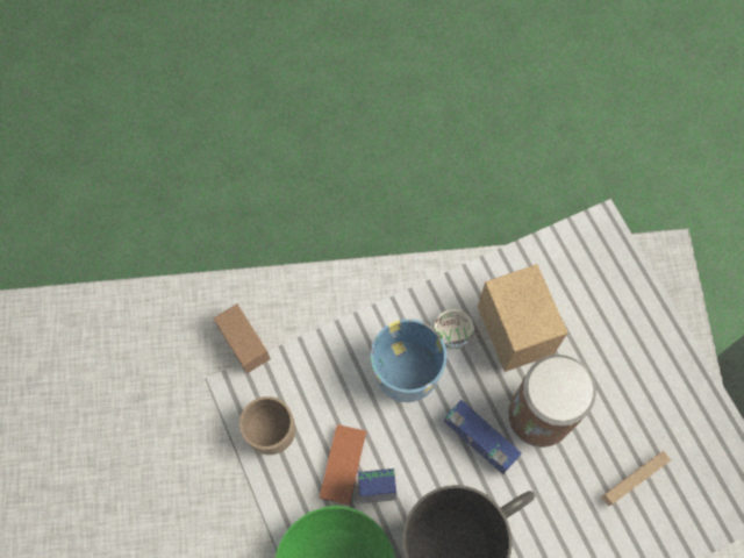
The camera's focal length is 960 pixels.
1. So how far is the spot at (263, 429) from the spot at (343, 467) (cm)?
9.2 cm
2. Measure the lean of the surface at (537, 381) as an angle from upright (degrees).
90 deg
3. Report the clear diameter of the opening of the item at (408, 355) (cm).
6.9 cm
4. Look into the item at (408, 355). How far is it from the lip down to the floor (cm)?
5.7 cm
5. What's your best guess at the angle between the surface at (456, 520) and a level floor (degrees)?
0 deg
